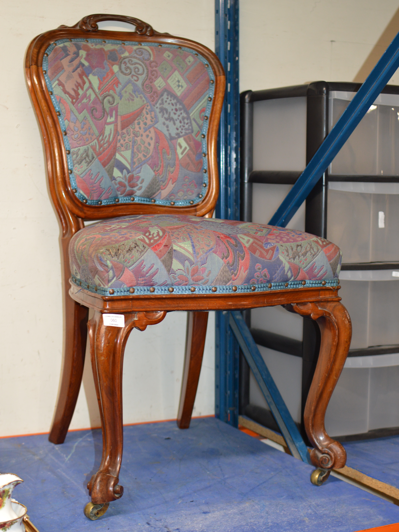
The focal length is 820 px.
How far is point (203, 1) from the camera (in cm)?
209.9
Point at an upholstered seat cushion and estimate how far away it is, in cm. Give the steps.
Location: (197, 257)
Edges: (69, 252), (339, 259)
Size in pixels = sqrt((339 - 69)^2 + (259 - 252)^2) = 270 px
Actual size: about 48.6 cm
Distance from the camera = focal length * actual size / size in pixels = 820 * 48.6 / 270 = 147.6 cm
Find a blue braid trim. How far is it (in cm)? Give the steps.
Location: (202, 287)
Edges: (75, 285), (337, 285)
Size in pixels = 337 - 75 = 262 px
Actual size: about 47.0 cm
Distance from the camera = focal length * actual size / size in pixels = 820 * 47.0 / 262 = 147.1 cm
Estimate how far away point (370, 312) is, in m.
1.943
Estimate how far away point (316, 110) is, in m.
1.868
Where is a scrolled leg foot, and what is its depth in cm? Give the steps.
Location: (104, 487)
Edges: (88, 483), (123, 492)
Size in pixels = sqrt((123 - 88)^2 + (492 - 483)^2) = 36 px
Actual size: about 6.4 cm
Distance from the camera = focal length * actual size / size in pixels = 820 * 6.4 / 36 = 145.8 cm
